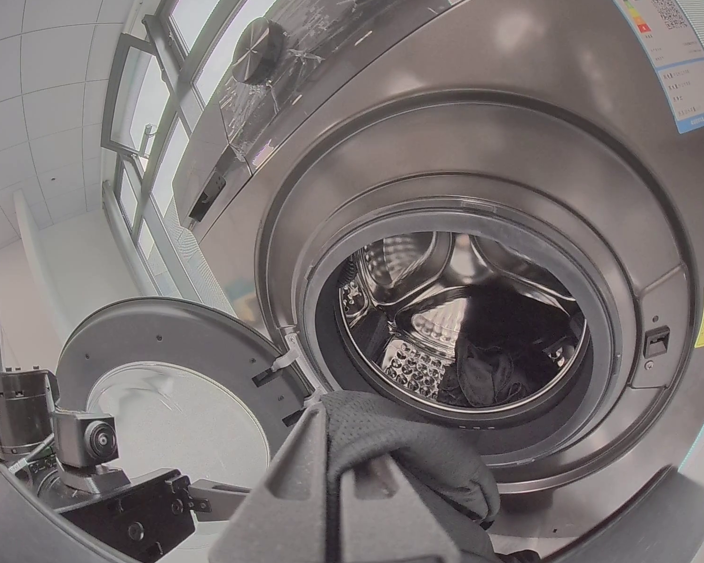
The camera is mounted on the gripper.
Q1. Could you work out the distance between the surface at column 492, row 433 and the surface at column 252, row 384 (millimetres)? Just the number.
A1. 327

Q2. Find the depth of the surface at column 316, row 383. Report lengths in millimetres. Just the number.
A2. 350

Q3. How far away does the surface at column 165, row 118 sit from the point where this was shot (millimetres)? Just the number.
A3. 1315

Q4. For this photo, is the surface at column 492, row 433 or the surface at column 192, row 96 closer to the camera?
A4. surface at column 492, row 433

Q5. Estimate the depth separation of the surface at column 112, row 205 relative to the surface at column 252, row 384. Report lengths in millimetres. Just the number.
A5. 2054

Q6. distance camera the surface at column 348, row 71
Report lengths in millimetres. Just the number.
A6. 132

